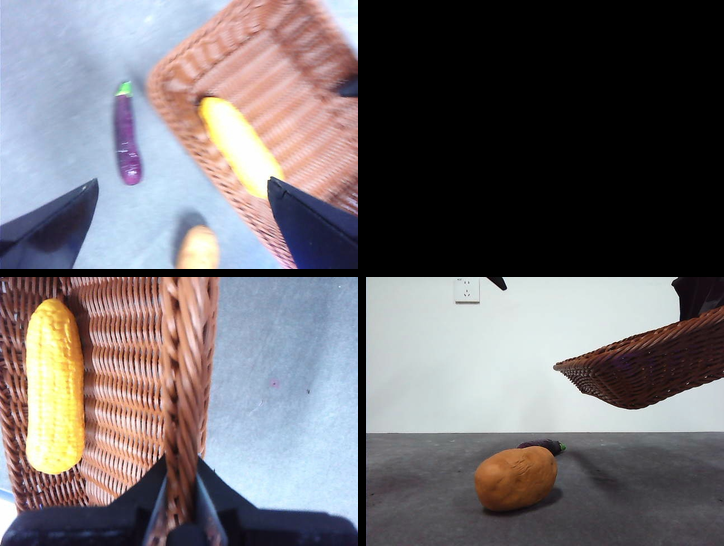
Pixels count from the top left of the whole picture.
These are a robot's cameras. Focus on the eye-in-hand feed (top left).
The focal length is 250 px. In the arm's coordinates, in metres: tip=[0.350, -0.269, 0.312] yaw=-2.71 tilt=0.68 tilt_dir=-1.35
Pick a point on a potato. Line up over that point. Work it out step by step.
Potato: at (198, 249)
Spot straight below the gripper: (153, 205)
Gap right in the image ≈ 0.063 m
Gap up in the image ≈ -0.062 m
Image right, in the arm's axes = (cos(yaw), sin(yaw)) = (cos(-2.71), sin(-2.71)) = (-0.908, -0.418)
Image up, in the arm's axes = (-sin(yaw), cos(yaw)) = (0.418, -0.908)
Move = gap right * image right + gap up * image up = 0.063 * (-0.908, -0.418) + (-0.062) * (0.418, -0.908) = (-0.083, 0.030) m
Target = tip + move = (0.350, -0.269) + (-0.083, 0.030) = (0.267, -0.239) m
Length of the move = sqrt((-0.083)^2 + 0.030^2) = 0.088 m
Lined up before the move (within 0.02 m)? 0.088 >= 0.02, so no
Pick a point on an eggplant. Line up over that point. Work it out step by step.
Eggplant: at (127, 148)
Spot straight below the gripper: (153, 205)
Gap right in the image ≈ -0.043 m
Gap up in the image ≈ 0.081 m
Image right, in the arm's axes = (cos(yaw), sin(yaw)) = (cos(-2.71), sin(-2.71)) = (-0.908, -0.418)
Image up, in the arm's axes = (-sin(yaw), cos(yaw)) = (0.418, -0.908)
Move = gap right * image right + gap up * image up = -0.043 * (-0.908, -0.418) + 0.081 * (0.418, -0.908) = (0.073, -0.056) m
Target = tip + move = (0.350, -0.269) + (0.073, -0.056) = (0.423, -0.325) m
Length of the move = sqrt(0.073^2 + (-0.056)^2) = 0.092 m
Lined up before the move (within 0.02 m)? 0.092 >= 0.02, so no
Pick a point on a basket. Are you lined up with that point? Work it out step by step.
Basket: at (312, 83)
Spot straight below the gripper: (153, 205)
Gap right in the image ≈ 0.221 m
Gap up in the image ≈ 0.168 m
Image right, in the arm's axes = (cos(yaw), sin(yaw)) = (cos(-2.71), sin(-2.71)) = (-0.908, -0.418)
Image up, in the arm's axes = (-sin(yaw), cos(yaw)) = (0.418, -0.908)
Move = gap right * image right + gap up * image up = 0.221 * (-0.908, -0.418) + 0.168 * (0.418, -0.908) = (-0.130, -0.245) m
Target = tip + move = (0.350, -0.269) + (-0.130, -0.245) = (0.220, -0.514) m
Length of the move = sqrt((-0.130)^2 + (-0.245)^2) = 0.277 m
Lined up (within 0.02 m)? 0.277 >= 0.02, so no
